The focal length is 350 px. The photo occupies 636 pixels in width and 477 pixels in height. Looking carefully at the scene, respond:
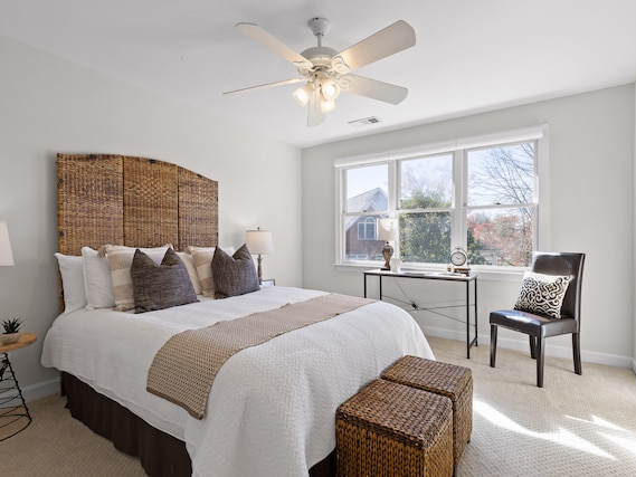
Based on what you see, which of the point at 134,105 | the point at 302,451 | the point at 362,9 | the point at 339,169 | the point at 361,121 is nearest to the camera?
the point at 302,451

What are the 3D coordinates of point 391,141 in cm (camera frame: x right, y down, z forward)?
(94, -124, 447)

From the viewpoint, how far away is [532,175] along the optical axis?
3.63 m

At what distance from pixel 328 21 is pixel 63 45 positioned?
1.93 m

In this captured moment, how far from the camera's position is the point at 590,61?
8.87 ft

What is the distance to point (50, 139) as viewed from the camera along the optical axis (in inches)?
107

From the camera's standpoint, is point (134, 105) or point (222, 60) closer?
point (222, 60)

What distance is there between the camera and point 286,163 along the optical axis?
198 inches

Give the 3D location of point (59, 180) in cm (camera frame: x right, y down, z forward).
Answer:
(-197, -44, 270)

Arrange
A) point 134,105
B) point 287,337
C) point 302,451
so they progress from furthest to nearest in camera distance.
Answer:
point 134,105 → point 287,337 → point 302,451

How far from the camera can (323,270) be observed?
5109 millimetres

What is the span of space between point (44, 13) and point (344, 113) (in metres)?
2.58

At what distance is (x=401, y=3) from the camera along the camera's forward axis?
80.5 inches

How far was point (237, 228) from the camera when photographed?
427cm

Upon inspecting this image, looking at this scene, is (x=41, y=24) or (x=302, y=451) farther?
(x=41, y=24)

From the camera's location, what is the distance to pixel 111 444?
6.84 ft

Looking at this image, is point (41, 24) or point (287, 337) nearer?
point (287, 337)

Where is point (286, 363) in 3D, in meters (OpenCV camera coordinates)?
(-0.13, 0.54, 1.51)

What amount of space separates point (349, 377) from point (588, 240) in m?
2.96

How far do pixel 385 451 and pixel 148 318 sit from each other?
153 cm

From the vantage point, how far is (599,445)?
2009 mm

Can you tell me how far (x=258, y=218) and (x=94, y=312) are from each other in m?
2.42

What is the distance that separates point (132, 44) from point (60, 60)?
2.35 ft
